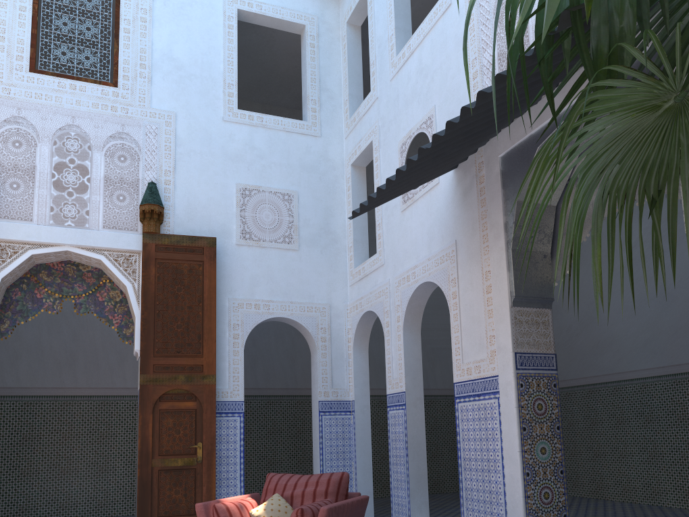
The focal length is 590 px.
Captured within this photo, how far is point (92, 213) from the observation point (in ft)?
15.6

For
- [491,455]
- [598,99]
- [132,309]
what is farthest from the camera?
[132,309]

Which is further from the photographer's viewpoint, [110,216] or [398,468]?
[110,216]

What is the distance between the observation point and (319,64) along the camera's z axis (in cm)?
595

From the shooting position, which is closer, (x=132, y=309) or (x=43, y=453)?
(x=132, y=309)

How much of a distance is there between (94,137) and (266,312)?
1.94 m

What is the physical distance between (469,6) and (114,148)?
3842 millimetres

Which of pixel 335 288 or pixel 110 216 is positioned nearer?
pixel 110 216

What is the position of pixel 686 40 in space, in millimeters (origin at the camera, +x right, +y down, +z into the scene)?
(1119, -703, 2071)

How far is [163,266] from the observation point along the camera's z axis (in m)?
4.75

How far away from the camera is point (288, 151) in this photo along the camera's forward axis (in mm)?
5560

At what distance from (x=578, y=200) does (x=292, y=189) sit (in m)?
3.71

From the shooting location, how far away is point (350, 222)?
5.46 meters

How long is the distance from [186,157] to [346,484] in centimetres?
316

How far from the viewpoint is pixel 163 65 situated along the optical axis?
5350 mm

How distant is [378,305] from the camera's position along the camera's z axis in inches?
187

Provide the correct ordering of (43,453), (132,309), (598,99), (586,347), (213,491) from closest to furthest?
1. (598,99)
2. (213,491)
3. (132,309)
4. (43,453)
5. (586,347)

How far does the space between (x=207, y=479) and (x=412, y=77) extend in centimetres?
337

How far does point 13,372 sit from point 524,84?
20.1 feet

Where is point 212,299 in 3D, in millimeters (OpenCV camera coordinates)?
(-1064, 332, 4774)

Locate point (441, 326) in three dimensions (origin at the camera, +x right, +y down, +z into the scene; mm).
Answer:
(1371, 950, 8318)

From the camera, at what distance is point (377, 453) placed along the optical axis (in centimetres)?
742

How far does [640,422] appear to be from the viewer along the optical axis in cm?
611
